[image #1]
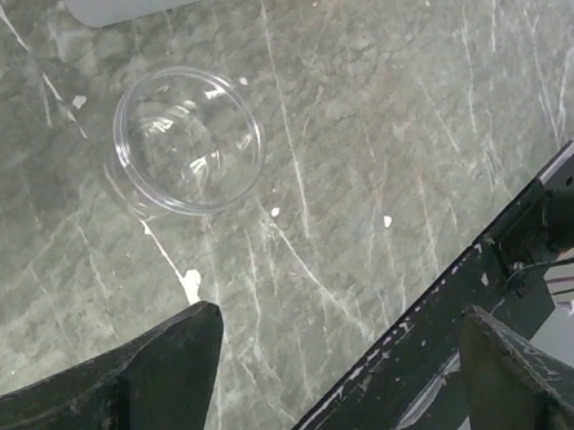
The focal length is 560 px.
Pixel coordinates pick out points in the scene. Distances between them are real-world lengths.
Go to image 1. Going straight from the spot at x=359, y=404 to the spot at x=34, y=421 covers three hundred seventy-nine millimetres.
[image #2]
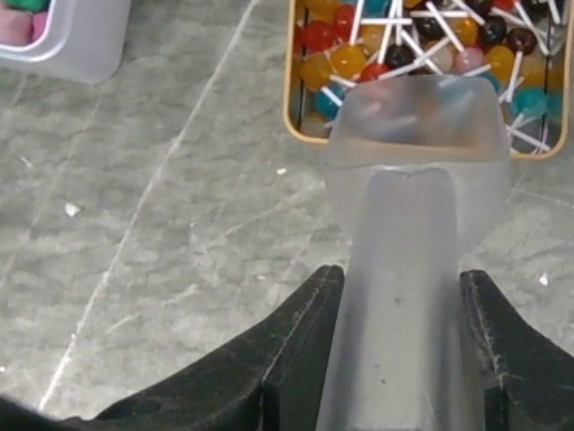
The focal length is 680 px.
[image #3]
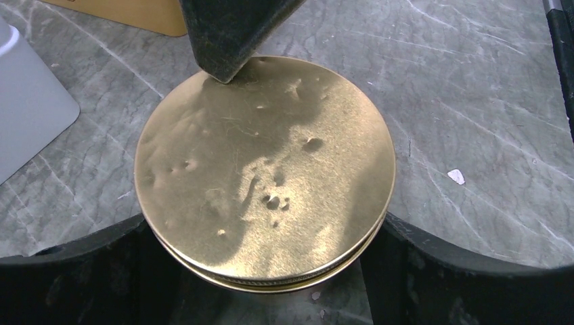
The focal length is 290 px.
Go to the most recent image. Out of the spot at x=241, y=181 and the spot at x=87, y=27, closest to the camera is the spot at x=241, y=181.
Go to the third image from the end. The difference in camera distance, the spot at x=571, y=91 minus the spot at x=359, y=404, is two hundred twenty-three millimetres.
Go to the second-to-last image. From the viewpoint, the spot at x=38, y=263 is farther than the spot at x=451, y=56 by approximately forty-six millimetres.
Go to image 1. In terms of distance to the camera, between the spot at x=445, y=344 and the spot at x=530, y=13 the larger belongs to the spot at x=530, y=13.
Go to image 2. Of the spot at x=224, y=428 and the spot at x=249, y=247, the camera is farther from the spot at x=249, y=247.
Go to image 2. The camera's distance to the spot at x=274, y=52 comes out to three hundred twenty-two millimetres.
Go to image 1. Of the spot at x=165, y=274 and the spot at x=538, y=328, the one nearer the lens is the spot at x=165, y=274.
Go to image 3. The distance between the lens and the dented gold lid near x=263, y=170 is eighty-seven millimetres.
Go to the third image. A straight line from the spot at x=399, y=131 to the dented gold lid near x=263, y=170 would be one hundred twenty-eight millimetres long.
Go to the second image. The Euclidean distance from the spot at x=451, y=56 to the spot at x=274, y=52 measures eighty-three millimetres.
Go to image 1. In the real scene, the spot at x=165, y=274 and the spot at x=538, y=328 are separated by three hundred ninety-five millimetres, point to point.
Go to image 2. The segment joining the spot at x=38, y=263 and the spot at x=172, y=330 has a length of sixty-eight millimetres.
